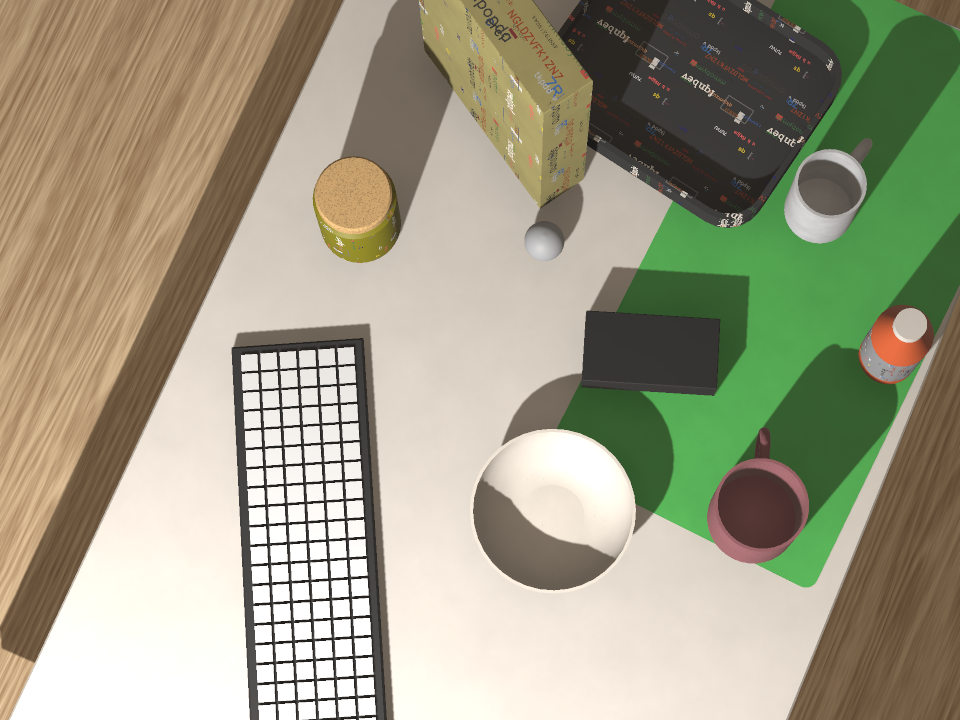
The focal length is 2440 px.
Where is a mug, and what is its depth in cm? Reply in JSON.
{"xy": [758, 507], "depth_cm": 236.7}
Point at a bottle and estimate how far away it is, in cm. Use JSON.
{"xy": [896, 344], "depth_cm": 227.7}
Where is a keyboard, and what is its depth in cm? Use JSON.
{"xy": [308, 532], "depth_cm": 235.9}
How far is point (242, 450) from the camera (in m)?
2.377
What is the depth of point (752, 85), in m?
2.454
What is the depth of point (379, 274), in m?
2.424
